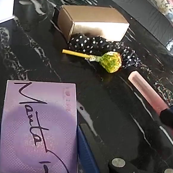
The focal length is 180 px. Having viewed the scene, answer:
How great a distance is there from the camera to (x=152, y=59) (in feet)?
1.019

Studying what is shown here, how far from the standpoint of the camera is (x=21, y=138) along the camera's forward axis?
104 mm

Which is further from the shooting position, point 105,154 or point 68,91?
point 68,91

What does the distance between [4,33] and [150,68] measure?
0.231 m

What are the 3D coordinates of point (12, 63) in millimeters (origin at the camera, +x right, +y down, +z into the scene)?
(-85, -26, 198)

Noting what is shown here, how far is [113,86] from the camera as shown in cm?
23.5

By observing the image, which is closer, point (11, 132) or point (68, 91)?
point (11, 132)

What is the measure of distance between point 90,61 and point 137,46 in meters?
0.119

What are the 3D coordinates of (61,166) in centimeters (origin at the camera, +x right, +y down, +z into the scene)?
(-1.3, 4.8, 10.4)

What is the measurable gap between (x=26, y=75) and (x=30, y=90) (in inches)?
3.15

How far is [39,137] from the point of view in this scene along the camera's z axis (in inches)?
4.26

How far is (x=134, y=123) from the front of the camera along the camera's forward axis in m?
0.212

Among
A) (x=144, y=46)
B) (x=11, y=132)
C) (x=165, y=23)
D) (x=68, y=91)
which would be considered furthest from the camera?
(x=165, y=23)

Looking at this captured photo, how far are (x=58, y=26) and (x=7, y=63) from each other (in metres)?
0.110

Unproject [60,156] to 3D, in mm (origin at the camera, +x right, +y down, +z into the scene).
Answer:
(-14, 43, 107)

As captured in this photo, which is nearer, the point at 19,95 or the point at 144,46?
the point at 19,95

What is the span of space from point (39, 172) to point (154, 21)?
0.531 meters

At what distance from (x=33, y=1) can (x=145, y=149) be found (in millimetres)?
292

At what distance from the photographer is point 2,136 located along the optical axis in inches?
3.99

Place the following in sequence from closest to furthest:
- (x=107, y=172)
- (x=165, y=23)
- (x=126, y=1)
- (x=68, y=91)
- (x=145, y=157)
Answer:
(x=107, y=172) < (x=68, y=91) < (x=145, y=157) < (x=165, y=23) < (x=126, y=1)

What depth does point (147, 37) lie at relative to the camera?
0.358m

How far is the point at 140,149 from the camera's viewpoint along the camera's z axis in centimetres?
19.4

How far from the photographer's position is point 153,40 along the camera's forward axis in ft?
1.175
